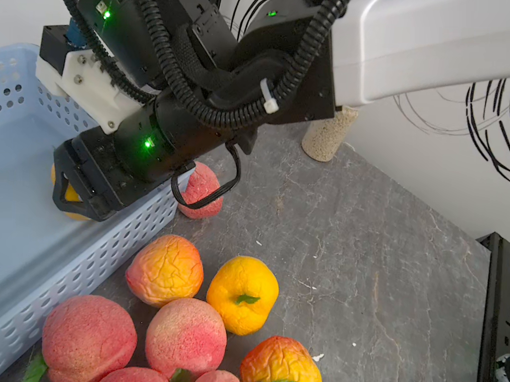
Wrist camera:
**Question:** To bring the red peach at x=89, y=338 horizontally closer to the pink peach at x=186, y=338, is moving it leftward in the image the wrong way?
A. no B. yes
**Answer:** B.

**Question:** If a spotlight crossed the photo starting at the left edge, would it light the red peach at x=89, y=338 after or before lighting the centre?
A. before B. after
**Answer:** A.

